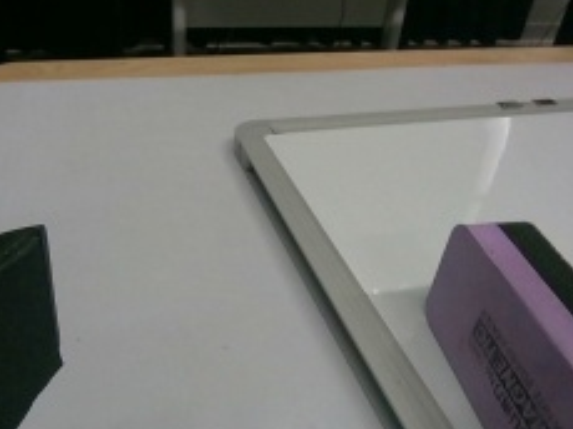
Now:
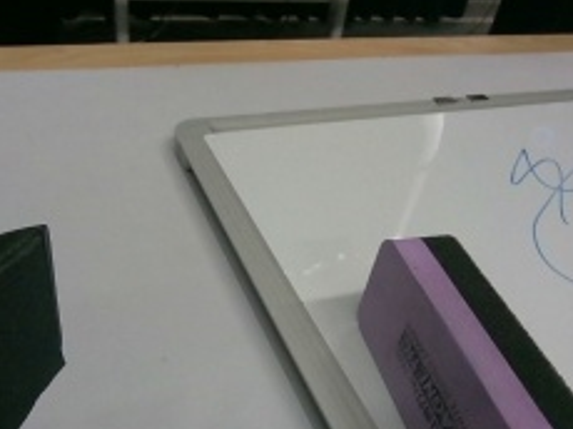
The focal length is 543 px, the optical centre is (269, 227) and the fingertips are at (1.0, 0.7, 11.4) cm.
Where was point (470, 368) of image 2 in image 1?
[555, 350]
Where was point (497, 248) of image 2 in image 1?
out of view
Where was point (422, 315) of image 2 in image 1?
[499, 299]
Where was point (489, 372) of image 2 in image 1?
out of view
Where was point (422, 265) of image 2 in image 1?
[498, 249]
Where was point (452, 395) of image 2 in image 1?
[534, 382]
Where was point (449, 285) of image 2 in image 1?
[528, 268]
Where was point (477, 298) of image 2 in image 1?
[558, 281]
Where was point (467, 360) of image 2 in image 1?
[551, 342]
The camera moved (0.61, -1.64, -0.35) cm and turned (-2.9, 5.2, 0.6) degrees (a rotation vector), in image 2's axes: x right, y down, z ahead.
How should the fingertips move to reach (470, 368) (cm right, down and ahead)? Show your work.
Match in image 1: (555, 350)
Lens distortion: small
Corrected for the turn = (555, 350) rotated by (2.9, -5.2, -0.6) degrees = (493, 314)
Shift in y = 314 - 368 = -54 px
Pixels from centre = 314 - 227 = 87 px
Depth = (focal length * move down - pixels from centre * move ahead) / shift = (543 * (-1.64) - 87 * (-0.35)) / (-54) = (-890.52 - (-30.45)) / (-54) = -860.07 / (-54) = 15.9 cm
Right of the camera = (x - centre x) * depth / focal length = (470 - 269) * 15.9 / 543 = 5.9 cm
Down from the camera = (y - centre y) * depth / focal length = (368 - 227) * 15.9 / 543 = 4.1 cm
From the fingertips = (right, down, depth) - fingertips = (5.9, 4.1, 15.9) - (1.0, 0.7, 11.4) = (4.9, 3.4, 4.5) cm
Between the fingers? no
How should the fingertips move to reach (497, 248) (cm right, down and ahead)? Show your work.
Match in image 1: out of view, so can't triangulate
Estimated depth: about 29.2 cm
Right of the camera = (x - centre x) * depth / focal length = (497 - 269) * 29.2 / 543 = 12.3 cm
Down from the camera = (y - centre y) * depth / focal length = (248 - 227) * 29.2 / 543 = 1.1 cm
From the fingertips = (right, down, depth) - fingertips = (12.3, 1.1, 29.2) - (1.0, 0.7, 11.4) = (11.3, 0.4, 17.8) cm
Between the fingers? no
